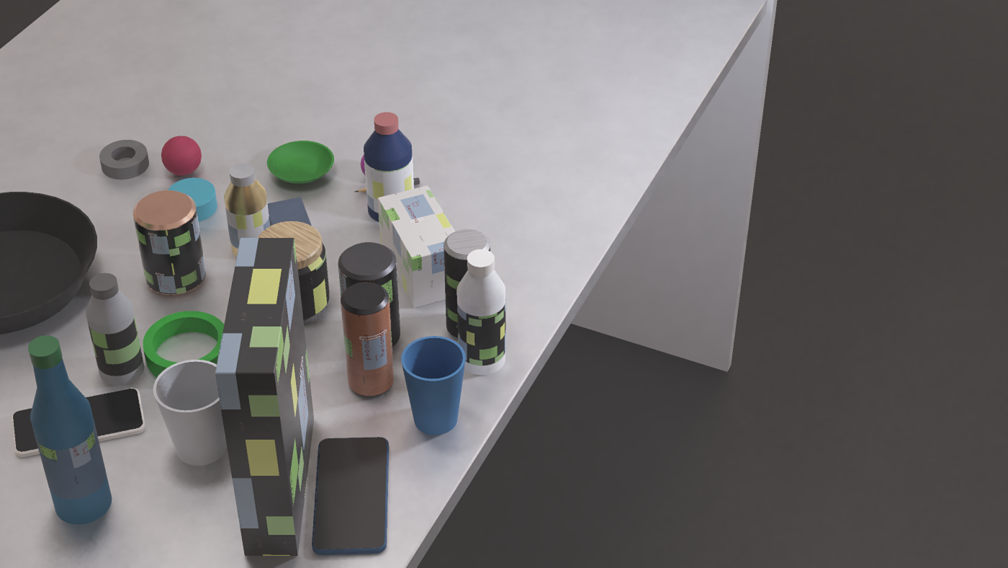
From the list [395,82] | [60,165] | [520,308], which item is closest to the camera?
[520,308]

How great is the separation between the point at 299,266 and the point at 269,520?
1.179 ft

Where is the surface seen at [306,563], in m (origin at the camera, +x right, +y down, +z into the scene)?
(-0.204, 0.287, 1.712)

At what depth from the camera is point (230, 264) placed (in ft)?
6.771

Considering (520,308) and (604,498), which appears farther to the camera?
(604,498)

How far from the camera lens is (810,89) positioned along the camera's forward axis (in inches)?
146.43

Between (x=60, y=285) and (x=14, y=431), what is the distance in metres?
0.248

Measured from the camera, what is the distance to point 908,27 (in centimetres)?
391.1

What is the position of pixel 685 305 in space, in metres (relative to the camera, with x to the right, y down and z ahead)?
(0.326, 0.040, 2.992)

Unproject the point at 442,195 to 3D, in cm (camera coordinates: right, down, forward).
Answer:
(-8.0, -11.5, 216.6)

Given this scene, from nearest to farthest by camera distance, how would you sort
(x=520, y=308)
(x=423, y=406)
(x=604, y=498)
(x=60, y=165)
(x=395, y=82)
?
1. (x=423, y=406)
2. (x=520, y=308)
3. (x=60, y=165)
4. (x=395, y=82)
5. (x=604, y=498)

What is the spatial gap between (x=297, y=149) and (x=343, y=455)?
22.00 inches

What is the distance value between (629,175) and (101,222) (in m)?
0.688

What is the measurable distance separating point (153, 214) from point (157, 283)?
0.093 metres

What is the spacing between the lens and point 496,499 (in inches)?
110.95

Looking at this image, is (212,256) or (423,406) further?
(212,256)

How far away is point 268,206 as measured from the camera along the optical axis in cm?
210.9

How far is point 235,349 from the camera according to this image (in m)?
1.566

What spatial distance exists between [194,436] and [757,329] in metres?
1.584

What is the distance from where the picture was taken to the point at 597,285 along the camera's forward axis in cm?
305.5

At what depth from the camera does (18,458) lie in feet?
5.976

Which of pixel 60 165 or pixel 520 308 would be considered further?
pixel 60 165

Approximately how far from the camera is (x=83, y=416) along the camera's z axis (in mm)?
1671
